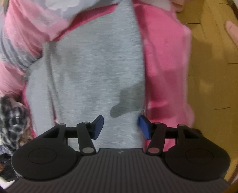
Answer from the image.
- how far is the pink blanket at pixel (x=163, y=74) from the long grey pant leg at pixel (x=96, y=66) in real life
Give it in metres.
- approx 0.102 m
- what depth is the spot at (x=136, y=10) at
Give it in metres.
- Approximately 0.135 m.
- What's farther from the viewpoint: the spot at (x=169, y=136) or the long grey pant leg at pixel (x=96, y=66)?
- The long grey pant leg at pixel (x=96, y=66), I'd say.
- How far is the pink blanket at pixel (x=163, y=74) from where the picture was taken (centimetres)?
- Close to 14.1 cm.
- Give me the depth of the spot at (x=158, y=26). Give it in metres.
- The camera is 0.134 m from the spot at (x=158, y=26).
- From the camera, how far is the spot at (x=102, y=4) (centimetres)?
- The depth is 13.9 cm.
